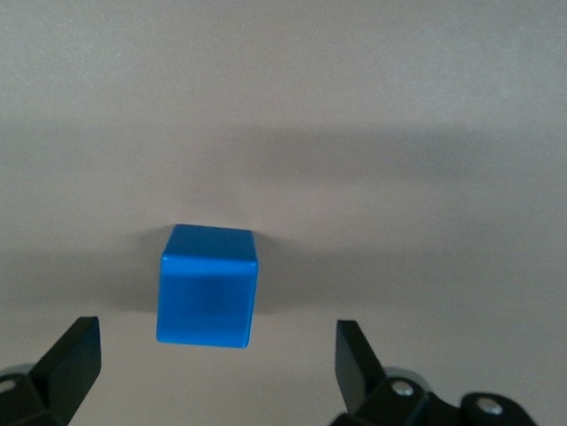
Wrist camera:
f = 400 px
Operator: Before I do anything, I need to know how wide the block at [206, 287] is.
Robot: 4.9cm
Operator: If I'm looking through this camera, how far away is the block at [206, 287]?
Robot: 20.4cm
